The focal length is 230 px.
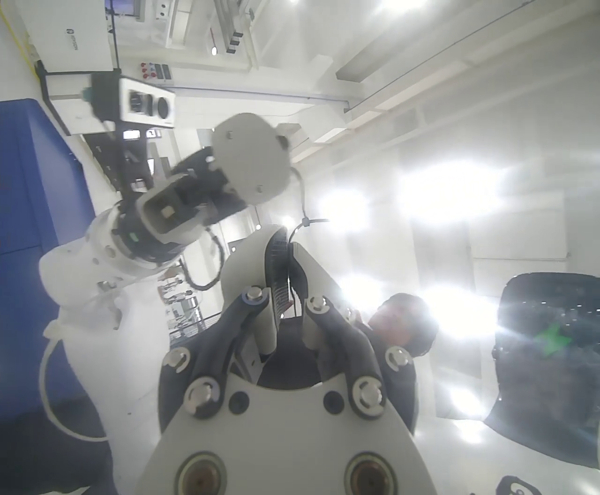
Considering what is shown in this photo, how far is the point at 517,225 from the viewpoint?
4.230m

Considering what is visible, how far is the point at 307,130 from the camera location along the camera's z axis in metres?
6.308

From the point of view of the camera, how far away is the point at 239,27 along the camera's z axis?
3927 millimetres

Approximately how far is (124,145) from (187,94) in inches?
193.66

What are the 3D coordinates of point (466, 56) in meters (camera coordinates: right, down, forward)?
(3.276, -3.584, 3.824)

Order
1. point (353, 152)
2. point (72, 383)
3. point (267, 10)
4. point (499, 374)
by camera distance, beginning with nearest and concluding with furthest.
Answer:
1. point (499, 374)
2. point (72, 383)
3. point (267, 10)
4. point (353, 152)

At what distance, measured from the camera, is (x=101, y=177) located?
5.738m

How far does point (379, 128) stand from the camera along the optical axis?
6334 millimetres

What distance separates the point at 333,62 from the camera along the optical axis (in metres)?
5.608

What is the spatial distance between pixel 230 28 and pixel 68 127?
11.356ft

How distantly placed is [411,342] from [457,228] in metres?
5.856

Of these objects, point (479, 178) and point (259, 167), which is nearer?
point (259, 167)

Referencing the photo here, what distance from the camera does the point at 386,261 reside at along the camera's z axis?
6730mm

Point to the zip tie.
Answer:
[305,219]

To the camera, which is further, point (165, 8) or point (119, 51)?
point (165, 8)

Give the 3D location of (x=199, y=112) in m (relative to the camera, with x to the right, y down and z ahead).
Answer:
(-1.916, -2.810, 4.554)

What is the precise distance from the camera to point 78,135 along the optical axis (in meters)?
4.479

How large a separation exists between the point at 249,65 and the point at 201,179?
581.6cm
